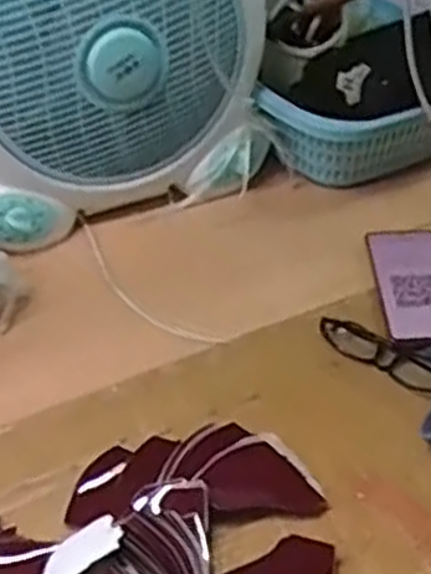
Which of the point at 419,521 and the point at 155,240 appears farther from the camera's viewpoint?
the point at 155,240

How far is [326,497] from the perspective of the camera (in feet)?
2.338

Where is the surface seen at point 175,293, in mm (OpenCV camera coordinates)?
(-48, 8, 1089)

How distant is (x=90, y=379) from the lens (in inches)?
35.32

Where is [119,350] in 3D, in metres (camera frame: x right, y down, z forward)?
(-0.099, 0.066, 0.929)

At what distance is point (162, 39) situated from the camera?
0.859m

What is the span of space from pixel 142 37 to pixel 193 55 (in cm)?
6.6

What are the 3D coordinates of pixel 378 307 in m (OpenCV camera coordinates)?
(0.160, 0.020, 0.867)

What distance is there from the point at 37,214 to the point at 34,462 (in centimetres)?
29.8

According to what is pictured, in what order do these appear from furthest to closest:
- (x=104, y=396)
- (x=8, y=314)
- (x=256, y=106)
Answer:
(x=256, y=106) → (x=8, y=314) → (x=104, y=396)

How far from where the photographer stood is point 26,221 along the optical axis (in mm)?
936

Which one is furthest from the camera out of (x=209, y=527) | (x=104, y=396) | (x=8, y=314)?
(x=8, y=314)

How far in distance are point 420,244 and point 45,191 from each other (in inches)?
15.84

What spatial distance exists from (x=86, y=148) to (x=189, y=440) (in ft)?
1.111

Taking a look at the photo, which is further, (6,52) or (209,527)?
(6,52)

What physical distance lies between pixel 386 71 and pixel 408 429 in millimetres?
445

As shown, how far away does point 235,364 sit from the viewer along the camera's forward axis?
80.1 cm

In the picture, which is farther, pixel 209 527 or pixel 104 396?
pixel 104 396

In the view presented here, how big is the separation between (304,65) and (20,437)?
21.00 inches

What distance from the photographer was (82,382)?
34.98 inches

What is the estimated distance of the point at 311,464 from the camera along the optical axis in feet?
2.413

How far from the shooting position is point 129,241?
102.9 cm

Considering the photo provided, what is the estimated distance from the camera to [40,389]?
2.751 feet
